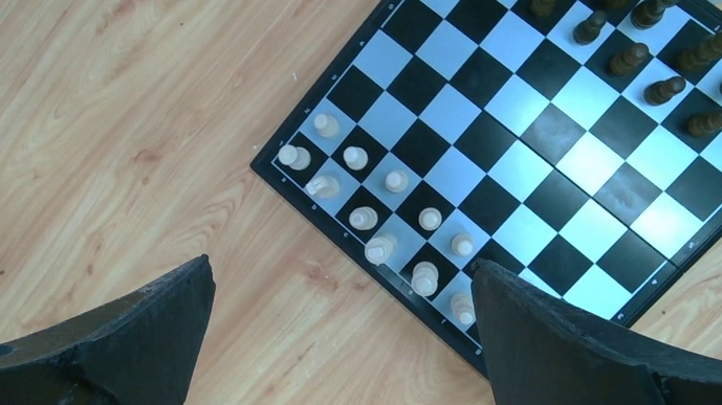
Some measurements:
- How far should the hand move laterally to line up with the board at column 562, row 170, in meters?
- 0.148 m right
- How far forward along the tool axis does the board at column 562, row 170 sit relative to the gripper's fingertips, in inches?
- 5.5 in
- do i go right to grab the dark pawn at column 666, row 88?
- Yep
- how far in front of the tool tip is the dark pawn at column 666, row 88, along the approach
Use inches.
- 6.2 in
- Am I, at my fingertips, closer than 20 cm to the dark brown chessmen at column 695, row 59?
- Nope
